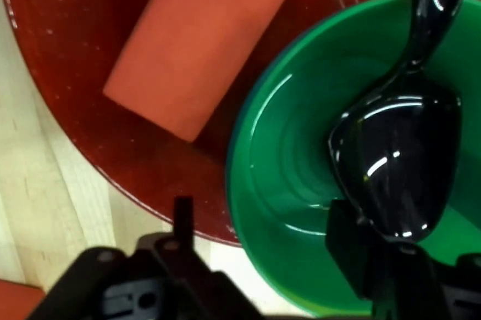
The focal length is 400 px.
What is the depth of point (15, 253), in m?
0.212
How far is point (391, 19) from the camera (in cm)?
13.1
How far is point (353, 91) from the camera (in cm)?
16.3
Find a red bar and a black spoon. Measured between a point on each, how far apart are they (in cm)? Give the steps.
Red bar: pixel (191, 63), depth ≈ 13.5 cm
Black spoon: pixel (394, 162), depth ≈ 15.7 cm
Offset across the image ≈ 8.5 cm
Depth offset = 15.7 - 13.5 = 2.2 cm
Distance = sqrt(offset across the image^2 + depth offset^2) = sqrt(8.5^2 + 2.2^2) = 8.8 cm
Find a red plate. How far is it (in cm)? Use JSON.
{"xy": [76, 63], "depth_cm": 15.0}
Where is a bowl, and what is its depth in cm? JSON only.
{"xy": [287, 162], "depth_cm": 17.5}
